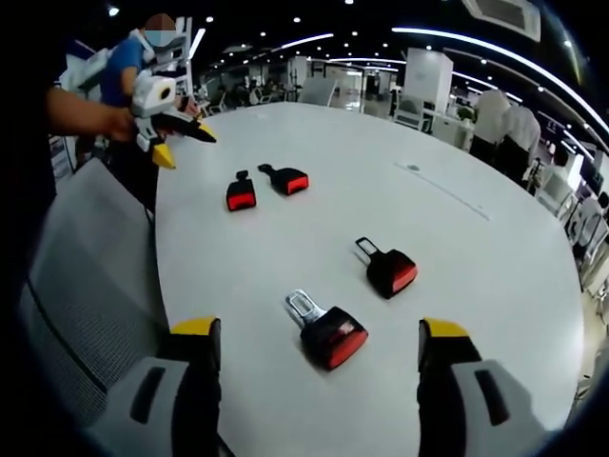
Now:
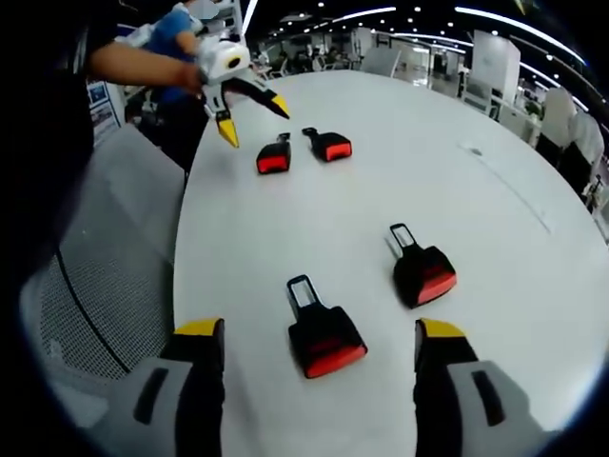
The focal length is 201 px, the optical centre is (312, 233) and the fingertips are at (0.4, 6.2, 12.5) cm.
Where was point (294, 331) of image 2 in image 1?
[304, 336]
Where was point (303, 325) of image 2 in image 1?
[310, 328]
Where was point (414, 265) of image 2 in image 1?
[382, 266]
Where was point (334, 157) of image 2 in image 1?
[294, 190]
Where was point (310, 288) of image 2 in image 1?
[306, 298]
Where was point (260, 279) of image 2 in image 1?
[252, 300]
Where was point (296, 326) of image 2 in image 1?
[304, 331]
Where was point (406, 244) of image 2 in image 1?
[371, 252]
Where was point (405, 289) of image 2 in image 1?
[379, 285]
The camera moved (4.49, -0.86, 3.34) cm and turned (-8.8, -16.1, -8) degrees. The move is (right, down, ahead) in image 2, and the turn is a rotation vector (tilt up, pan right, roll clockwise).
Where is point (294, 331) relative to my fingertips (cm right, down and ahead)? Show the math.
In image 1: (304, 336)
Lens distortion: small
With the camera's turn undone = (304, 336) rotated by (8.8, 16.1, 8) degrees = (348, 303)
Parallax in x = 348 - 294 = 54 px
Pixels from centre = 348 - 312 = 36 px
Depth = (focal length × move right - pixels from centre × move ahead) / parallax = (201 × 4.49 - 36 × 3.34) / 54 = (902.49 - 120.24) / 54 = 782.25 / 54 = 14.5 cm
Right of the camera ≈ -1.4 cm
Down from the camera ≈ 7.8 cm
From the fingertips = (right, down, depth) - fingertips = (-1.4, 7.8, 14.5) - (0.4, 6.2, 12.5) = (-1.8, 1.6, 2.0) cm
If I closed now, would that point be between the fingertips? no
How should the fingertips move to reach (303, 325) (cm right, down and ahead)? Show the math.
In image 1: (310, 328)
Lens distortion: small
With the camera's turn undone = (310, 328) rotated by (8.8, 16.1, 8) degrees = (355, 297)
Parallax in x = 355 - 303 = 52 px
Pixels from centre = 355 - 312 = 43 px
Depth = (focal length × move right - pixels from centre × move ahead) / parallax = (201 × 4.49 - 43 × 3.34) / 52 = (902.49 - 143.62) / 52 = 758.87 / 52 = 14.6 cm
Right of the camera ≈ -0.7 cm
Down from the camera ≈ 7.2 cm
From the fingertips = (right, down, depth) - fingertips = (-0.7, 7.2, 14.6) - (0.4, 6.2, 12.5) = (-1.1, 1.0, 2.1) cm
If I closed now, would that point be between the fingertips? no
